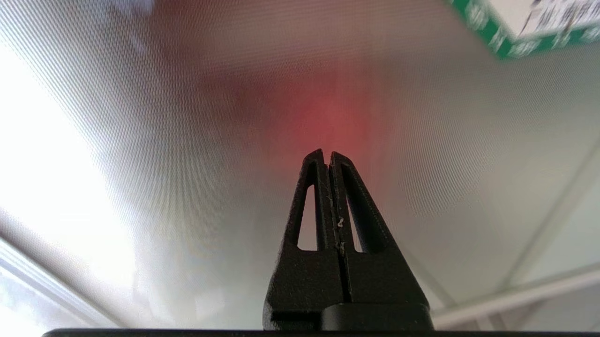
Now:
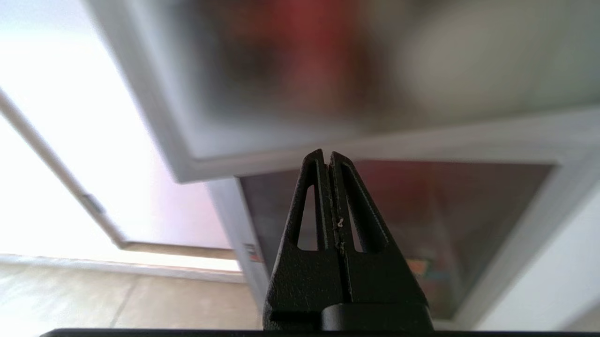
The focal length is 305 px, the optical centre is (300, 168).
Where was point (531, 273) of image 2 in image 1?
out of view
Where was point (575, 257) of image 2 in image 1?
out of view
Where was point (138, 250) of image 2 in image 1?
out of view
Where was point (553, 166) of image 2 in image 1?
out of view
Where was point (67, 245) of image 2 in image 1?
out of view
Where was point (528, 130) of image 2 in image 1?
out of view
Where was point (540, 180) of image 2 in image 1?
out of view
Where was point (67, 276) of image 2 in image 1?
out of view
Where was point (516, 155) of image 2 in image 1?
out of view
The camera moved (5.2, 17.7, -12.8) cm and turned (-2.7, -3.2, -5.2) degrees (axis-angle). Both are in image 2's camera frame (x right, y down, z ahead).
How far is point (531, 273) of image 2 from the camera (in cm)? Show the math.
In image 1: out of view, so can't triangulate
Depth ~ 64.9 cm
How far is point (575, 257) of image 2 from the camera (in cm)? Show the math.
In image 1: out of view, so can't triangulate
Depth ~ 52.4 cm
